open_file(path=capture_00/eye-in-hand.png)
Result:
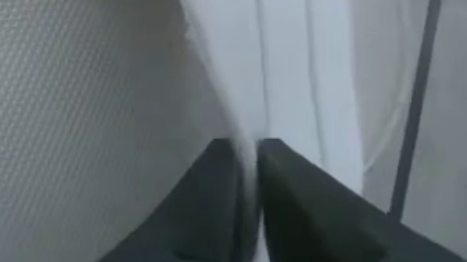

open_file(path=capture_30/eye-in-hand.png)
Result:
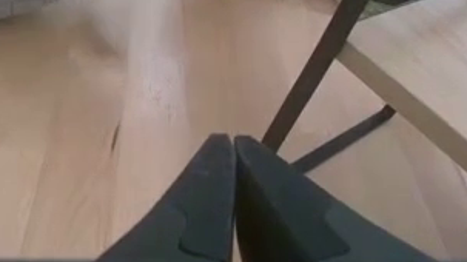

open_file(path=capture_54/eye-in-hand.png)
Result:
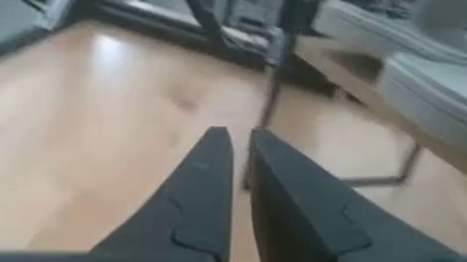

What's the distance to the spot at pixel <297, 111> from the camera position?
26.0 inches

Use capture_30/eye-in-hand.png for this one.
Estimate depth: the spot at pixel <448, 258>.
14.6 inches

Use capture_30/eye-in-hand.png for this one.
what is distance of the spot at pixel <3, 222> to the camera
10.6 inches

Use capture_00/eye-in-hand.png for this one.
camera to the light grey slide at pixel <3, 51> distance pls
4.6 inches

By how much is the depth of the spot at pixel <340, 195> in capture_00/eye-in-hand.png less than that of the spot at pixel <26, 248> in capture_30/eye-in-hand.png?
7.3 inches

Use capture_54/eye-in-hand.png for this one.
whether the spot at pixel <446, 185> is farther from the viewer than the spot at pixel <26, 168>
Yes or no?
Yes

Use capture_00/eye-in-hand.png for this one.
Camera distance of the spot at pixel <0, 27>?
4.5 inches

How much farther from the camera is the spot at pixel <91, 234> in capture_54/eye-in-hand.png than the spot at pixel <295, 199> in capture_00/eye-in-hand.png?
11.0 inches

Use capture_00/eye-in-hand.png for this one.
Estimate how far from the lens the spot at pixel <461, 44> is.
80.5 inches

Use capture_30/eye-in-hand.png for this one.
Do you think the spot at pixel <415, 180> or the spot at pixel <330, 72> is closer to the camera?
The spot at pixel <415, 180>

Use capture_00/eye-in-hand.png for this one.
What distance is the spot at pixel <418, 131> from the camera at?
75.0 inches

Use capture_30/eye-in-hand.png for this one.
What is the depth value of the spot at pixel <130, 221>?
11.8 inches

